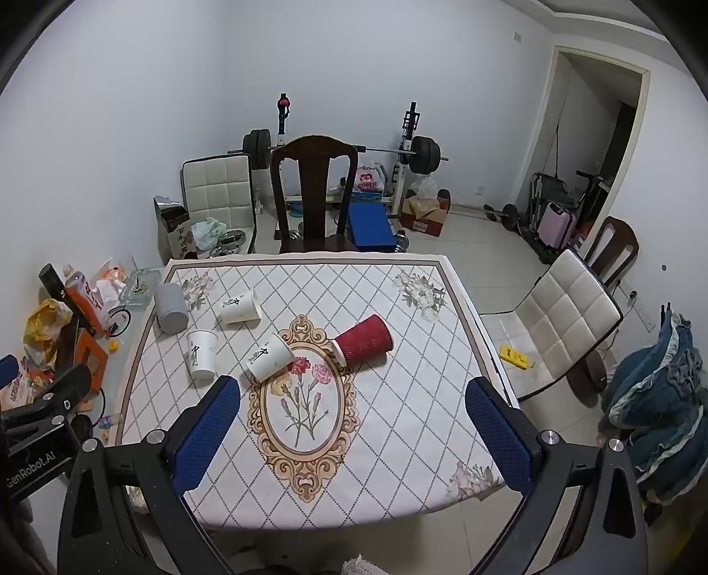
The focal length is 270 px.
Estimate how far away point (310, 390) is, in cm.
53.9
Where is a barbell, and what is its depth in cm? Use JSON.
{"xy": [424, 154], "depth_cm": 186.5}
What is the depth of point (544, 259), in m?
2.301
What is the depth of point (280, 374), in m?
0.556
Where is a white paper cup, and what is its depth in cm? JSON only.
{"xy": [274, 354], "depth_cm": 52.2}
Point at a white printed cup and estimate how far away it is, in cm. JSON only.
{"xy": [242, 308], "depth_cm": 59.7}
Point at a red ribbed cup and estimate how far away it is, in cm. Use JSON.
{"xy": [367, 340], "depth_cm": 55.5}
